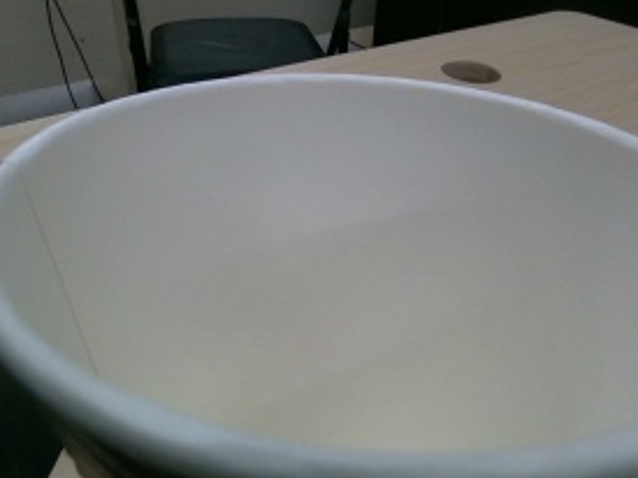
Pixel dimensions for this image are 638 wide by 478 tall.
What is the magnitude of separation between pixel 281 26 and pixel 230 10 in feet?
1.244

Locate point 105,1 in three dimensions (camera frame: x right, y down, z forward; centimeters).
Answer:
(-58.8, -65.6, 132.2)

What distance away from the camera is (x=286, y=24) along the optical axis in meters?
1.272

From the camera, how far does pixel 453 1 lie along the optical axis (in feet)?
4.697

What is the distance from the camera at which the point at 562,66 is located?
0.465 meters

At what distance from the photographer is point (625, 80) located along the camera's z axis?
44.6 cm

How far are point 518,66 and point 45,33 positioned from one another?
4.292 feet

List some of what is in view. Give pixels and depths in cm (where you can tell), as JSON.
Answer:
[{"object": "chair", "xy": [228, 40], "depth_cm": 115.8}, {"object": "single cup", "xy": [381, 288]}]

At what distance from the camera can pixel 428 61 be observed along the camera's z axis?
0.456m

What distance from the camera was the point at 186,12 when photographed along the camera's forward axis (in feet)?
4.803

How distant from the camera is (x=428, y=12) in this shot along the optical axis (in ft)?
4.775

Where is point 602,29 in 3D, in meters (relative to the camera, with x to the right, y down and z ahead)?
(0.300, -0.224, 0.559)

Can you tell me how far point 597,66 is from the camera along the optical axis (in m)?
0.470
